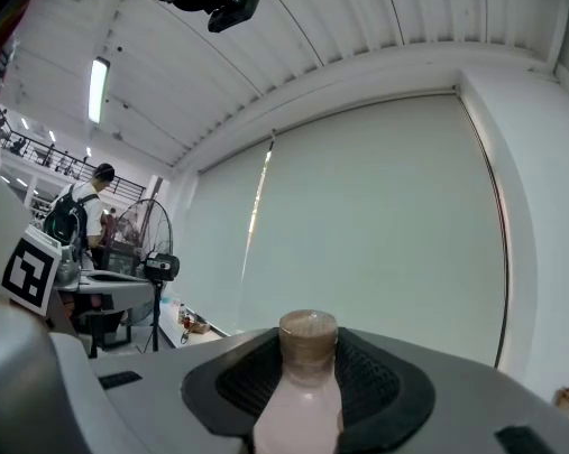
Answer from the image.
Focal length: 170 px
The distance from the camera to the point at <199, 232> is 2.26m.
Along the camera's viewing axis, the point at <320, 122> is 1.49m out.
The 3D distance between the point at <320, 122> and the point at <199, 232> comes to 1.99m.
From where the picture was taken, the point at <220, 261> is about 1.72m away.
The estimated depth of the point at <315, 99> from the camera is 1.42m.
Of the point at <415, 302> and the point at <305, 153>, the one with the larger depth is the point at <305, 153>.
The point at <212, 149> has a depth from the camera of 2.45m.
